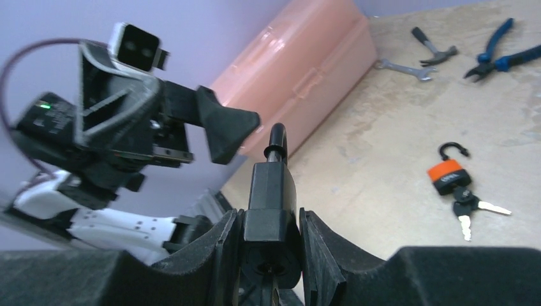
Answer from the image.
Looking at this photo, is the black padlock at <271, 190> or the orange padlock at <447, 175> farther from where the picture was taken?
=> The orange padlock
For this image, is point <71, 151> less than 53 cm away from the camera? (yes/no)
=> Yes
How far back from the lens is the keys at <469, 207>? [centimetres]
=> 35.7 cm
